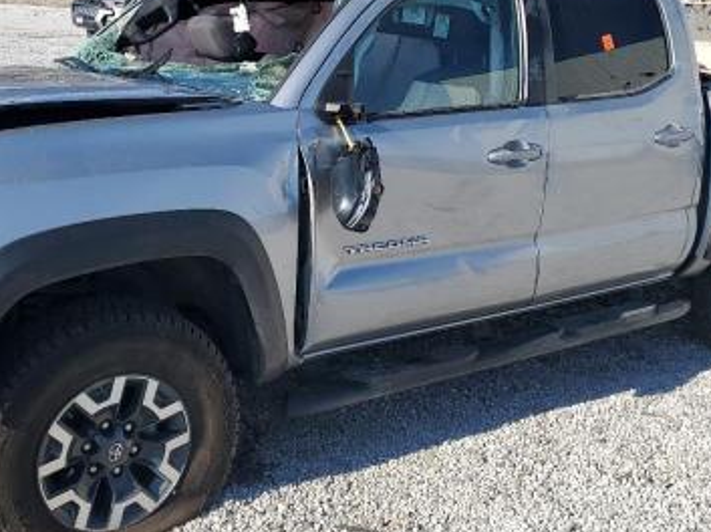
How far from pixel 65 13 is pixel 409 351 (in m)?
26.0

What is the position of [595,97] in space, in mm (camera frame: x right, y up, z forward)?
(953, 675, 4256)

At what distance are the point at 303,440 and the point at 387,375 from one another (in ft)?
1.83

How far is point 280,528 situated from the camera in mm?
3430

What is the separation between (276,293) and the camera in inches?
129

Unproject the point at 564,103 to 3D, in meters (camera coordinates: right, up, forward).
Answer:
(0.81, 0.63, 4.14)

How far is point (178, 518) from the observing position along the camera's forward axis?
330 cm

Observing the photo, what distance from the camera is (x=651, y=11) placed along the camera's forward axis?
466cm

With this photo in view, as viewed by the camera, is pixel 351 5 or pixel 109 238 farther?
pixel 351 5

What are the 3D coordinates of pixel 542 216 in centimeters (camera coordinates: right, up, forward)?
(71, 19, 405)

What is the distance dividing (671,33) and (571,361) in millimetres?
1577

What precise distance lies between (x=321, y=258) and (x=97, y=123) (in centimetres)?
84

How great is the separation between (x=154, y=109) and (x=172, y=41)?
1159 mm

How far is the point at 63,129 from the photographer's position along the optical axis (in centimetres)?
293

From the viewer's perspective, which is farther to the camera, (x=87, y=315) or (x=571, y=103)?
(x=571, y=103)

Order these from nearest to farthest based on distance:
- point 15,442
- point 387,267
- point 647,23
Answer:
point 15,442, point 387,267, point 647,23

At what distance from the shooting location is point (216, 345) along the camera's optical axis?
3348mm

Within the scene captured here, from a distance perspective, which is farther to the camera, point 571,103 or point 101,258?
point 571,103

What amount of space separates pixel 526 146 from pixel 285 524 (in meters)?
1.63

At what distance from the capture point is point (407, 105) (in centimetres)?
368

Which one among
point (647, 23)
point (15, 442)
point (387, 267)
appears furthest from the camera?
point (647, 23)

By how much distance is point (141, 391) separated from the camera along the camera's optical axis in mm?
3099

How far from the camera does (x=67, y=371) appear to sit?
2895 mm
